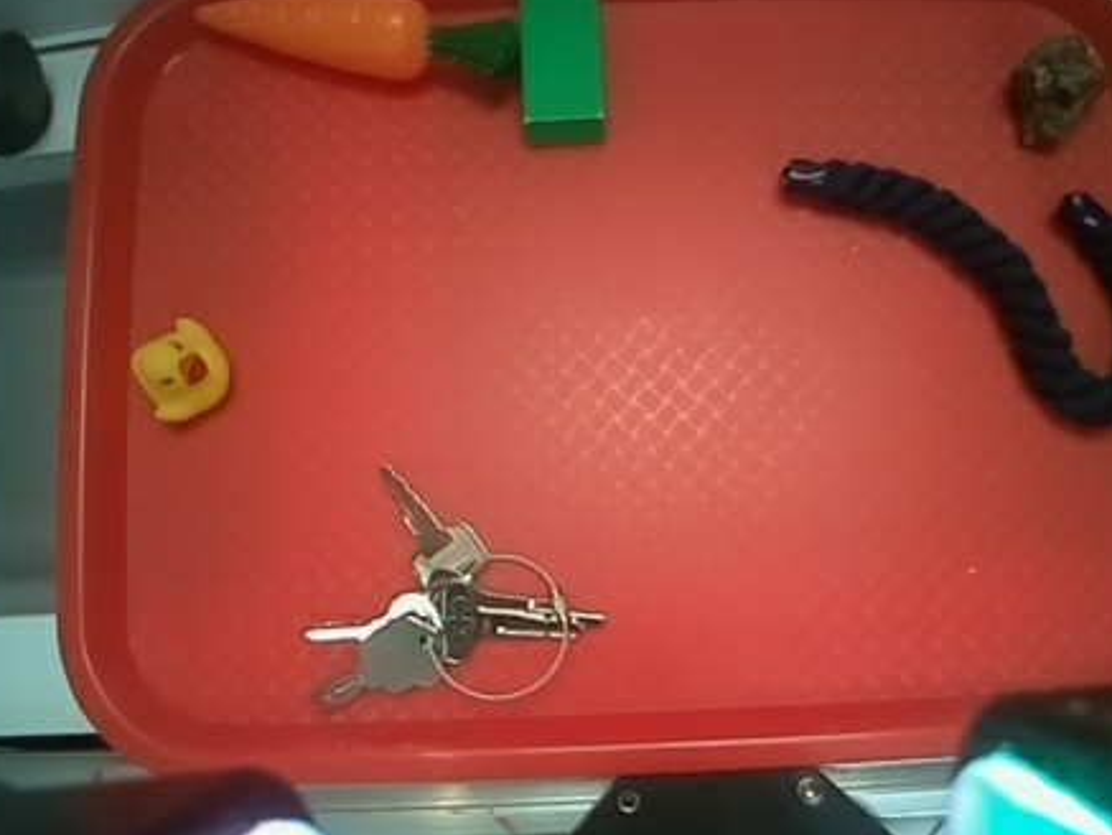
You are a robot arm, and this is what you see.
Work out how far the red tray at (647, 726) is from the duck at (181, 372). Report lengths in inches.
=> 7.8 inches
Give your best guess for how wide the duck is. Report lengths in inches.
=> 1.2 inches
